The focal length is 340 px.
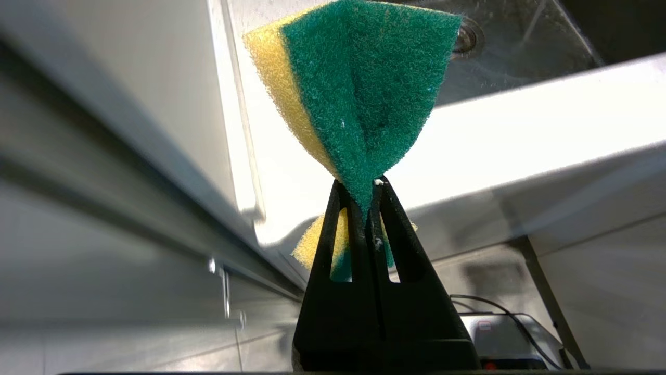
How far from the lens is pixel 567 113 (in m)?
0.320

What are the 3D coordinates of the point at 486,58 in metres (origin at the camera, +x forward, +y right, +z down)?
(0.654, 0.301, -0.267)

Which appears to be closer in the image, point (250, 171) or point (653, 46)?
point (250, 171)

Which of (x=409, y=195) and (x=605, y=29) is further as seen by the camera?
(x=605, y=29)

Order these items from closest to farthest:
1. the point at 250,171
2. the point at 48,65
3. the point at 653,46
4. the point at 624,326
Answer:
1. the point at 48,65
2. the point at 250,171
3. the point at 653,46
4. the point at 624,326

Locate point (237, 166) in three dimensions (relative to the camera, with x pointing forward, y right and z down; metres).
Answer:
(0.261, -0.074, -0.021)

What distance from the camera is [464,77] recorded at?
63.8cm

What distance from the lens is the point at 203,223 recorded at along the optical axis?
0.256 m

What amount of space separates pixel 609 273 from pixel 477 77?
0.560 meters

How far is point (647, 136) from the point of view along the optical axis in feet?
0.998

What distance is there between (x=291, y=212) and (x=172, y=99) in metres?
0.135

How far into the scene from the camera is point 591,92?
32.8 centimetres

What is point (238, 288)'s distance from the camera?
1.218 feet

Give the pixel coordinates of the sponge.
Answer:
(359,99)

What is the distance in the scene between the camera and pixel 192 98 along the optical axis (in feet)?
0.722

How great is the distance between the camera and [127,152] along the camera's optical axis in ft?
0.559

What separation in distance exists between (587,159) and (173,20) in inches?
13.98

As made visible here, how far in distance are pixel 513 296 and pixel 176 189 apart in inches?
42.60
